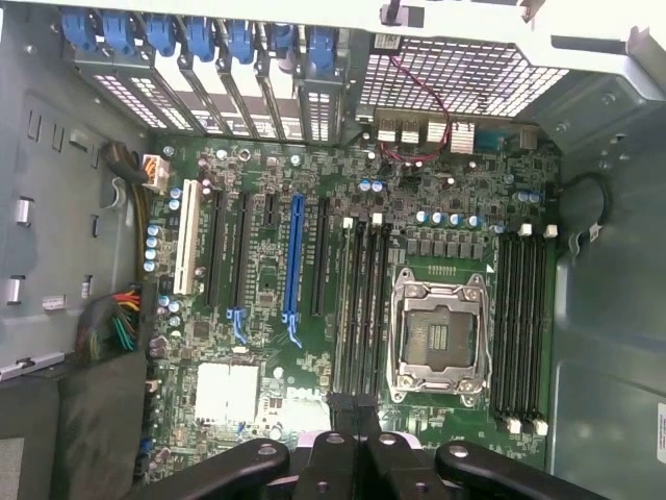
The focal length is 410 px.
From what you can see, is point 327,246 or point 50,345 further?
point 327,246

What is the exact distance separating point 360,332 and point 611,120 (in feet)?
0.690

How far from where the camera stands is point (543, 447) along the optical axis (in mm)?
315

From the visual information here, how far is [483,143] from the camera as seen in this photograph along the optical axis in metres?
0.321

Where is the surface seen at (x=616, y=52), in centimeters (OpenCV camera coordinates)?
(13.7, -9.8, 19.6)

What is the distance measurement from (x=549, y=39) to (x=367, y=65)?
0.092 meters

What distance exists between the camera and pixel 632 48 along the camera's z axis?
19.2 centimetres

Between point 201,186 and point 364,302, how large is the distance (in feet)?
0.509

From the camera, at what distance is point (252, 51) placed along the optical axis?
0.209 meters

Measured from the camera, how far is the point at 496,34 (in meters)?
0.176

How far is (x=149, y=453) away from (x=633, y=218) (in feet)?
1.216

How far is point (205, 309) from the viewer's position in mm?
316

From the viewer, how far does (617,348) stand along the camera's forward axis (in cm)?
25.2

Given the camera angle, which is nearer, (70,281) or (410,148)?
(70,281)

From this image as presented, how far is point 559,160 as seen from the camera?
0.327 meters

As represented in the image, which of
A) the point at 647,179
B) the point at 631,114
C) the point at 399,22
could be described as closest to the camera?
the point at 399,22

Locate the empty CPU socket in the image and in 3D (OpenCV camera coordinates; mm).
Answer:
(437, 327), at (81, 56, 316)

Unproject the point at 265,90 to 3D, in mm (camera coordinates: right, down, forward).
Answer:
(-38, -95, 235)
